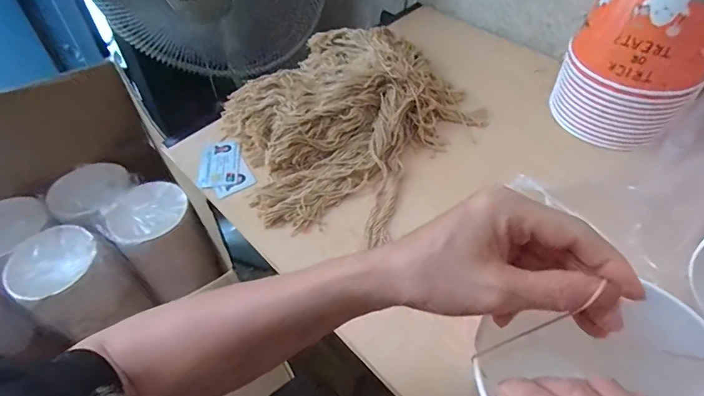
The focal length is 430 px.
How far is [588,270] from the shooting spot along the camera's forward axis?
0.236 m

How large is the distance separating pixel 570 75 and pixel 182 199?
2.648 ft

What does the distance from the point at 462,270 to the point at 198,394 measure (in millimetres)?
217

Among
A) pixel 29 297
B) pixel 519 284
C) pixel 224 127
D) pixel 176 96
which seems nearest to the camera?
pixel 519 284

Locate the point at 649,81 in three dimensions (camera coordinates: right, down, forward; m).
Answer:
(0.352, -0.138, 0.504)

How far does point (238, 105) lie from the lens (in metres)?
0.655

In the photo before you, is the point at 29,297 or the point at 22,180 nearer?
the point at 29,297

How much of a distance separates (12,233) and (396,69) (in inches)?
33.61

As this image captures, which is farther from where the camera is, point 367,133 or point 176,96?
point 176,96

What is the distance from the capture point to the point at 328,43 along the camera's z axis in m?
0.711

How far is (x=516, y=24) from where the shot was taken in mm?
790

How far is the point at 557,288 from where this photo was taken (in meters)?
0.228

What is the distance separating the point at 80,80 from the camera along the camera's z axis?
0.885 metres

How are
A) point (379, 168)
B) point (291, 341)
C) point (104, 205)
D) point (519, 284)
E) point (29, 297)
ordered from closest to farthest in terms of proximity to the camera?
point (519, 284) < point (291, 341) < point (379, 168) < point (29, 297) < point (104, 205)

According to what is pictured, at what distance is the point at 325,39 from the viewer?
714 mm

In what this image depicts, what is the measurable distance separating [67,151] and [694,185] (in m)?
1.204

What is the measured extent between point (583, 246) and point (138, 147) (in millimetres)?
1119

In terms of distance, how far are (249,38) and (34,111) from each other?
47.0 centimetres

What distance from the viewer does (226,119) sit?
0.666m

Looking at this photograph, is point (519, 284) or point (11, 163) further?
point (11, 163)

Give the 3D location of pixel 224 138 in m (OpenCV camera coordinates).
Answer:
(-0.197, -0.091, 0.655)

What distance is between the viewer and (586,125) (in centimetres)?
60.5

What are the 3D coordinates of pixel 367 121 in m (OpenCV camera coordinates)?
(0.022, -0.109, 0.607)
